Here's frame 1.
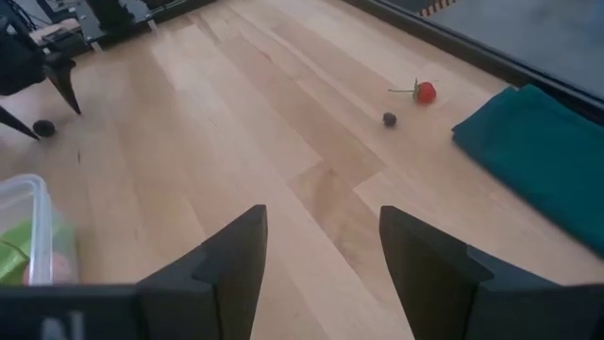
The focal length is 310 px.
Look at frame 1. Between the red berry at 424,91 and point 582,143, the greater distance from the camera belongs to the red berry at 424,91.
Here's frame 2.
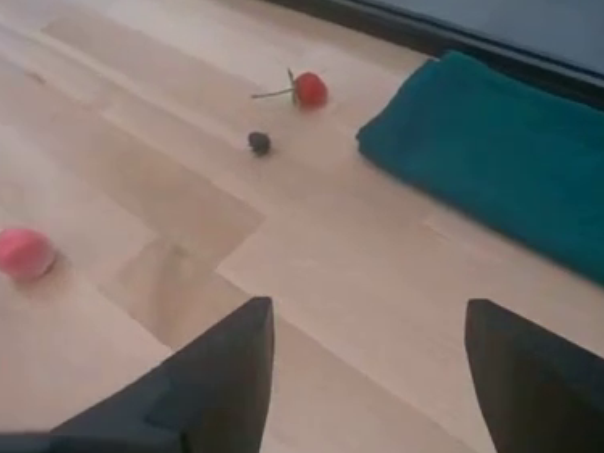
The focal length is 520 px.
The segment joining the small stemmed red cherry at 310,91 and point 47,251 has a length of 0.202 m.
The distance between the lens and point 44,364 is 0.275 m.
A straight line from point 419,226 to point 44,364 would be 0.214 m long.
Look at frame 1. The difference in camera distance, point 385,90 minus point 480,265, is 0.321 m.
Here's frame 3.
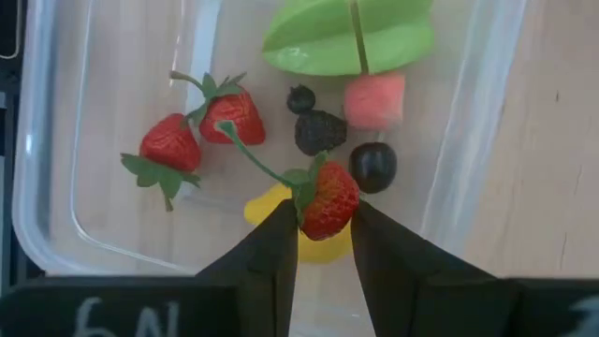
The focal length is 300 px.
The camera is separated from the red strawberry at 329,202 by 0.100 m.
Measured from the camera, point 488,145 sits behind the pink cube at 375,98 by 0.023 m.
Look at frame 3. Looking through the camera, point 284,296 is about 0.077 m away.
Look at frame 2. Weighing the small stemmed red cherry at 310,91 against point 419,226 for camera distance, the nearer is point 419,226.
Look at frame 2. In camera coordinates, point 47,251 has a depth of 0.311 m.
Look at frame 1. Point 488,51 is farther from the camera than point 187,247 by 0.100 m.
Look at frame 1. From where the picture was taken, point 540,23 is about 2.021 m away.
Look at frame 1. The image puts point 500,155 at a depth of 0.288 m.
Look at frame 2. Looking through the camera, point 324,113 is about 0.376 m away.
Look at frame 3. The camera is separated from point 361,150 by 0.148 m.
